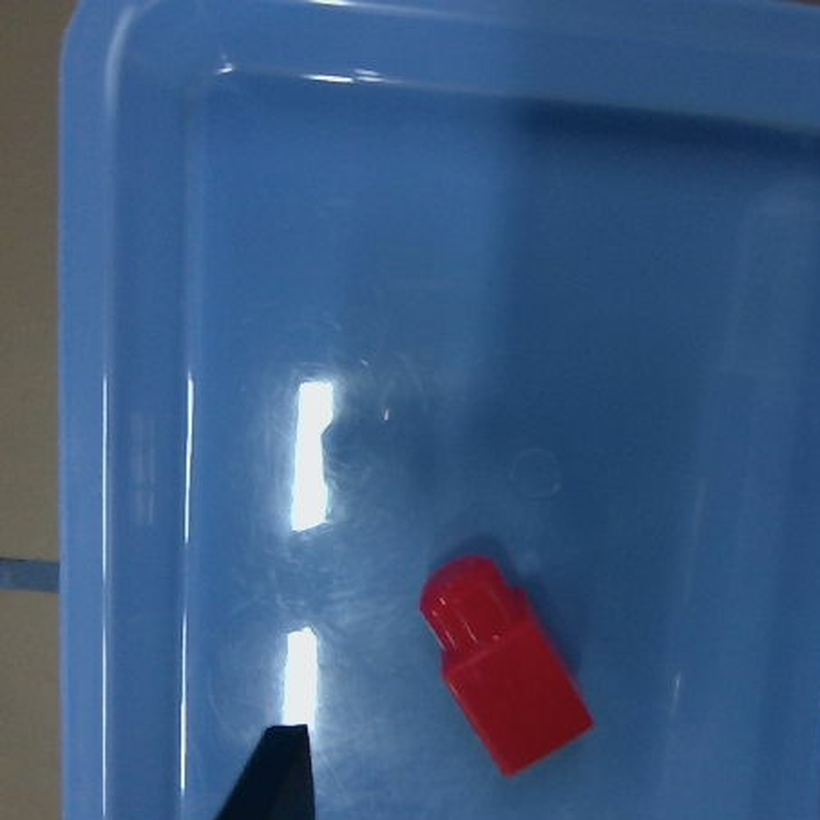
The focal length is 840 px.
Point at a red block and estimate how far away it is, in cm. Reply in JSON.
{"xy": [511, 683], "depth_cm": 24.0}
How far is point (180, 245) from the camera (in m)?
0.24
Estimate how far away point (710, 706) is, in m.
0.28
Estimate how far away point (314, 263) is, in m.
0.25
